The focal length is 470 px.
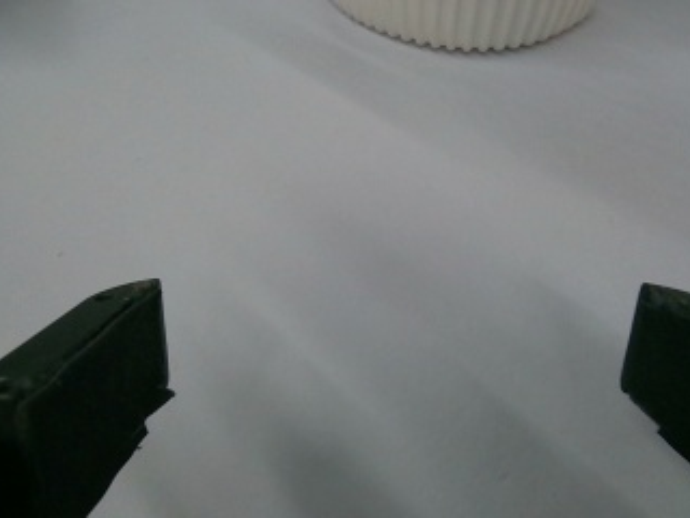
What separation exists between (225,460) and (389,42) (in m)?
0.193

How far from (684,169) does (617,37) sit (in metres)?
0.086

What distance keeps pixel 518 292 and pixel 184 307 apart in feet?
0.335

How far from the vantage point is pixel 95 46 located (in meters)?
0.243

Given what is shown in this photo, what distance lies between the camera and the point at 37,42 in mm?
251

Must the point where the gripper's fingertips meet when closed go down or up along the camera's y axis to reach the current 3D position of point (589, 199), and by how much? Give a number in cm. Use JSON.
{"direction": "up", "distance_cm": 2.7}

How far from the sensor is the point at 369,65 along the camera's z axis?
0.213m

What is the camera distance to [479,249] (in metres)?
0.150

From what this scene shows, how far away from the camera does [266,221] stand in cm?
16.3

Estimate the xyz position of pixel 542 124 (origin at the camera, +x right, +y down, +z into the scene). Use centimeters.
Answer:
(7.7, -5.3, 18.2)

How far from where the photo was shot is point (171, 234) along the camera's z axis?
0.536 feet

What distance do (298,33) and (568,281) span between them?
0.579 feet

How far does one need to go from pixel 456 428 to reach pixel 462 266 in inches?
1.97

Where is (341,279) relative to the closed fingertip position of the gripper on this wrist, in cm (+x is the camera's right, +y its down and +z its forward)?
(-1.0, 0.0, 3.5)

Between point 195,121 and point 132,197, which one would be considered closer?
point 132,197

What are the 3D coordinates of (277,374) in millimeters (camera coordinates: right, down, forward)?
(-19, 32, 131)

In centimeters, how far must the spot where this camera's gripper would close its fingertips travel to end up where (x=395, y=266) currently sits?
3.7

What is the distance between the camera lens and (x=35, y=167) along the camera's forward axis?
0.627 ft

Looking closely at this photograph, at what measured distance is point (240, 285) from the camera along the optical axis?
14.9 cm

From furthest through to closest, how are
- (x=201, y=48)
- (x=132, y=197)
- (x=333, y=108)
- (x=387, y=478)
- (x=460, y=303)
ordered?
(x=201, y=48) → (x=333, y=108) → (x=132, y=197) → (x=460, y=303) → (x=387, y=478)

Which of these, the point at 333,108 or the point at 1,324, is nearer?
the point at 1,324

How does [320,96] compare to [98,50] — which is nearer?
[320,96]

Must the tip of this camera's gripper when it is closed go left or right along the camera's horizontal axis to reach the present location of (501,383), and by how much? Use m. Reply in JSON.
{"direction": "right", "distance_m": 0.032}

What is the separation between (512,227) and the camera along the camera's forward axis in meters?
0.153

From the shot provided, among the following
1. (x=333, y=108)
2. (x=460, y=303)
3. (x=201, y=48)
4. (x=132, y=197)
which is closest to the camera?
(x=460, y=303)

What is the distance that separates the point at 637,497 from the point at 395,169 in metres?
0.120

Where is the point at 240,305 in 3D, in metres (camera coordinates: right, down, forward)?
(-0.032, 0.014, 0.145)
